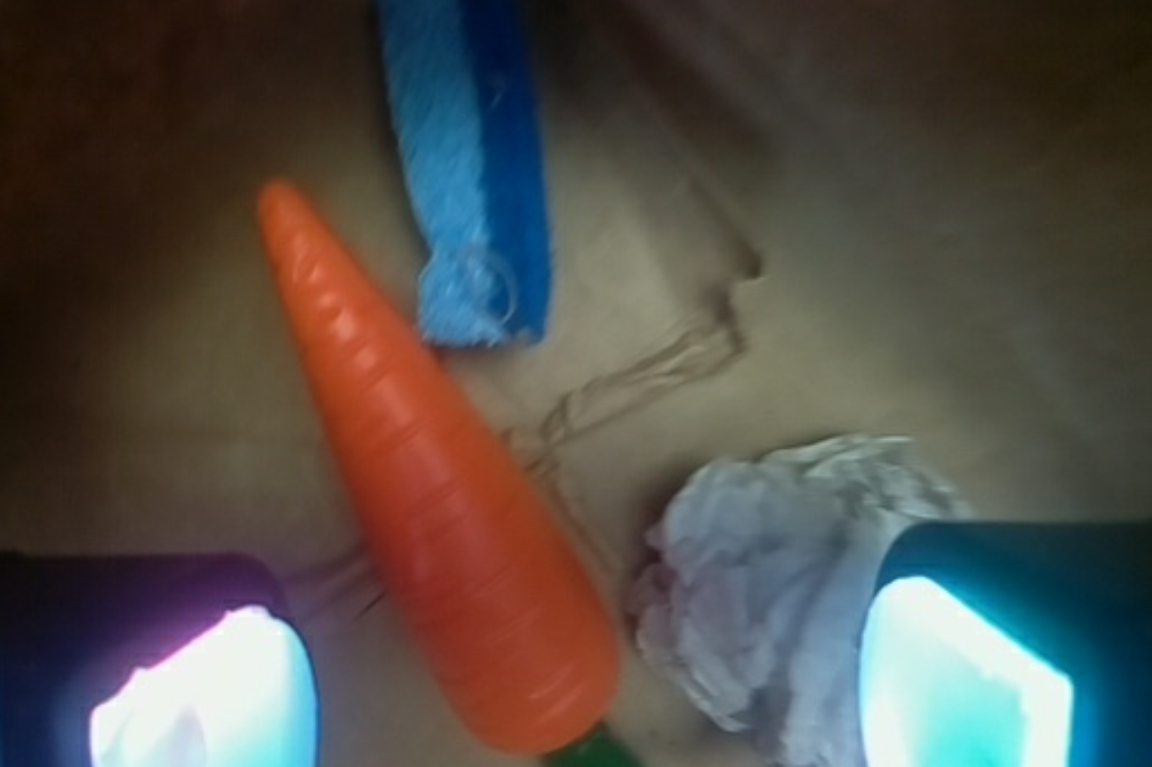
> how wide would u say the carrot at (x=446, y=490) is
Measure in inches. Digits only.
0.9
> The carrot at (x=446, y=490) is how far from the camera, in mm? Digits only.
106
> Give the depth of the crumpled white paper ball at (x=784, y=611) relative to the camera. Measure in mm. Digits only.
105
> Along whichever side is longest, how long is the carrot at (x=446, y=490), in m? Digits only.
0.095
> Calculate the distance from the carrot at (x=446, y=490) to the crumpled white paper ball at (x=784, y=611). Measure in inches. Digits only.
2.0
